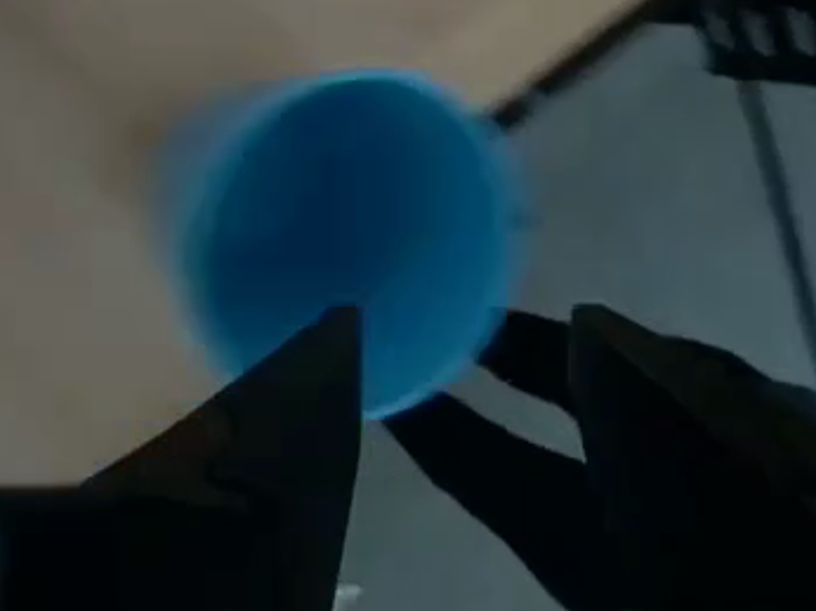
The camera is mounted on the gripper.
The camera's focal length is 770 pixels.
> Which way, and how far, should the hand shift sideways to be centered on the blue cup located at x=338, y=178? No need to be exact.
My estimate is 3 centimeters to the left.
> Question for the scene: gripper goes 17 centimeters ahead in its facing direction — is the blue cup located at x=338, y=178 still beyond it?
no
